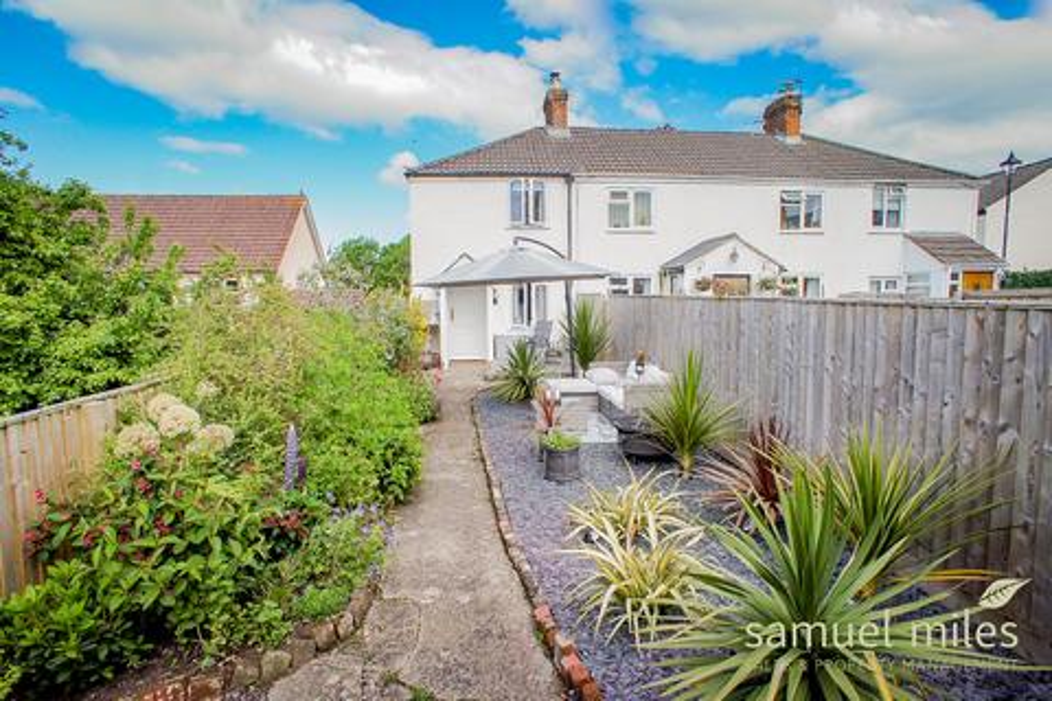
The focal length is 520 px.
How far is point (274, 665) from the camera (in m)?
2.943
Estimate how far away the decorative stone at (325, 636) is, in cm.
318.0
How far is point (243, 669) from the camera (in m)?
2.873
